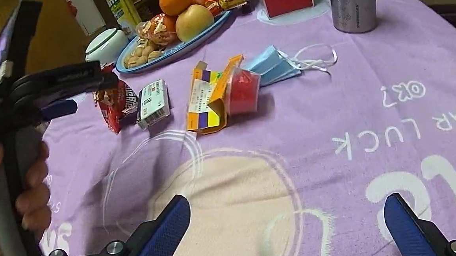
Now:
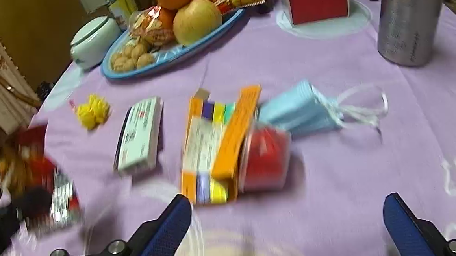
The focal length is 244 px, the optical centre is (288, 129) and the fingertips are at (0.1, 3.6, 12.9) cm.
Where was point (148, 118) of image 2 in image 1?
[159, 89]
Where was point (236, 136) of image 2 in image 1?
[224, 80]
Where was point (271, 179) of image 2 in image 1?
[247, 104]
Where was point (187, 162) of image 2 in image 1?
[192, 107]
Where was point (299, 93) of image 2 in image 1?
[267, 52]
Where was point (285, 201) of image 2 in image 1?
[260, 121]
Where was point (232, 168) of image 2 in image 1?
[221, 96]
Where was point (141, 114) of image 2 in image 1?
[153, 89]
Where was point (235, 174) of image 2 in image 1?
[223, 100]
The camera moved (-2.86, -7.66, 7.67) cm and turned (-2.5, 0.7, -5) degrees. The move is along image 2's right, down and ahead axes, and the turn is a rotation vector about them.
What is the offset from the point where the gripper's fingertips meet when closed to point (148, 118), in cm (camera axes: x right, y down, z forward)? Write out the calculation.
In image 1: (159, 89)
Lens distortion: too large to triangulate
Depth ≈ 22.7 cm
Right of the camera ≈ -14.8 cm
Down from the camera ≈ -1.2 cm
From the fingertips = (right, down, depth) − fingertips = (-14.8, -1.2, 22.7) − (0.1, 3.6, 12.9) = (-14.9, -4.8, 9.8) cm
Between the fingers? no
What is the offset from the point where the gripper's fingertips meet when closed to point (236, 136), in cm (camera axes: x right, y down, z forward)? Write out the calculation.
In image 1: (224, 80)
Lens distortion: small
Without the rotation = (224, 80) rotated by (2.5, -0.7, 5) degrees = (225, 63)
Parallax in y = 63 − 136 = -73 px
Pixels from centre = 63 − 129 = -66 px
Depth = (focal length × move down − pixels from centre × move ahead) ÷ parallax = (244 × (-7.66) − (-66) × 7.67) ÷ (-73) = (-1869.04 − (-506.22)) ÷ (-73) = -1362.82 ÷ (-73) = 18.7 cm
Right of the camera = (x − centre x) × depth ÷ focal length = (236 − 288) × 18.7 ÷ 244 = -4.0 cm
Down from the camera = (y − centre y) × depth ÷ focal length = (136 − 129) × 18.7 ÷ 244 = 0.5 cm
From the fingertips = (right, down, depth) − fingertips = (-4.0, 0.5, 18.7) − (0.1, 3.6, 12.9) = (-4.1, -3.1, 5.8) cm
Between the fingers? no
